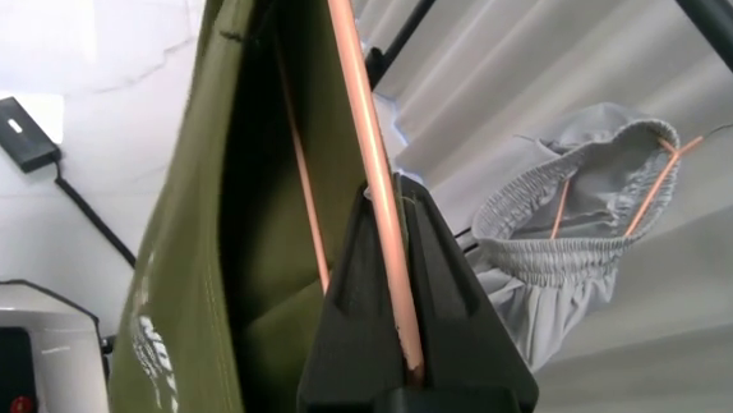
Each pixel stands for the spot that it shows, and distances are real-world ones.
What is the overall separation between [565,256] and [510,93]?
3.436 feet

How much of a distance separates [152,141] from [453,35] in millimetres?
1109

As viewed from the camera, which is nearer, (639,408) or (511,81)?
(639,408)

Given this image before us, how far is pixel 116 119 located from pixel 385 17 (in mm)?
1139

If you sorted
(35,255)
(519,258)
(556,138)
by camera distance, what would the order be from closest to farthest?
(519,258) < (556,138) < (35,255)

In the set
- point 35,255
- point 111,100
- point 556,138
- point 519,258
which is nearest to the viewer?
point 519,258

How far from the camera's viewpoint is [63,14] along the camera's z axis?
1.302 meters

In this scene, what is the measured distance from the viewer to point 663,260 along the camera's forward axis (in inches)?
36.74

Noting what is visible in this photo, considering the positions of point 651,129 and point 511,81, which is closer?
point 651,129

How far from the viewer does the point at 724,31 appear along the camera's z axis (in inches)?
13.16

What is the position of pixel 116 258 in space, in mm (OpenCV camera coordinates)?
(-664, 139, 1072)

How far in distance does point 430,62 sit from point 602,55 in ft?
2.368

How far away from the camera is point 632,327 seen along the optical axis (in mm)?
998

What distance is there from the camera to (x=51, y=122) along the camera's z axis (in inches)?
44.78

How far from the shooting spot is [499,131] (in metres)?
1.332

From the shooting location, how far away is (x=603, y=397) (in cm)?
107.2

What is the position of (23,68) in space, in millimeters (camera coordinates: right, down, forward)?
(-1012, -407, 1161)

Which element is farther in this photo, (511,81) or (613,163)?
(511,81)

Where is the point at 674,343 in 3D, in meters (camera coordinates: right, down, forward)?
(0.686, 0.304, 0.925)

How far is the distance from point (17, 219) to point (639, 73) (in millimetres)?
1548

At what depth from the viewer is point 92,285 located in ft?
3.332

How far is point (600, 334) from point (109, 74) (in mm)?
1640

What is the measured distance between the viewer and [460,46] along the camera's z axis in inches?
57.02
